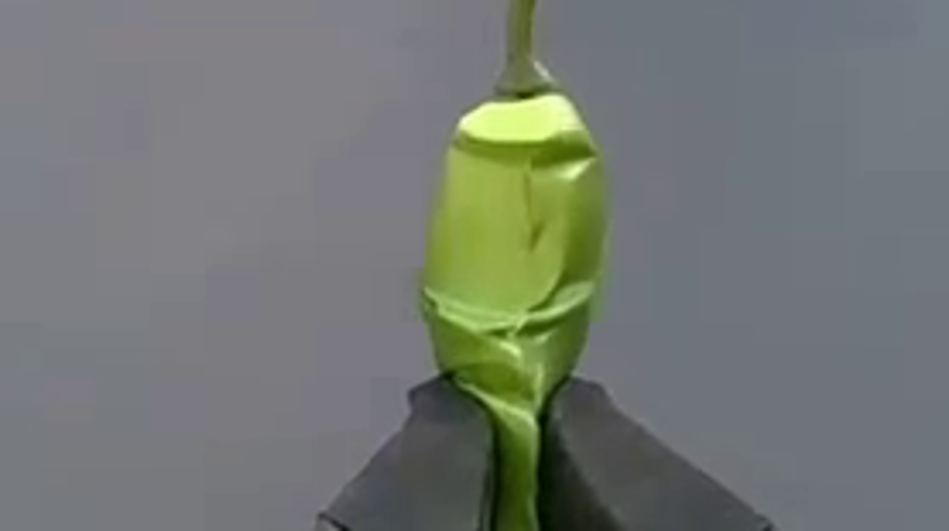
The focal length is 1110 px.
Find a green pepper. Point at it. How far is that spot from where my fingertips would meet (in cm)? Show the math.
Where the fingertips would meet: at (483, 431), depth ≈ 11.0 cm
Green pepper: at (519, 220), depth ≈ 10.1 cm
Forward = object depth − fingertip depth = 10.1 − 11.0 = -0.9 cm
Right of the fingertips ≈ 0.2 cm
Down from the fingertips ≈ -2.0 cm
Straight-line distance = √(forward² + right² + down²) = √((-0.9)² + 0.2² + (-2.0)²) = 2.2 cm
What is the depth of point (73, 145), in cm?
35.4
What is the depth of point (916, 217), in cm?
36.9
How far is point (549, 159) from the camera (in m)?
0.10
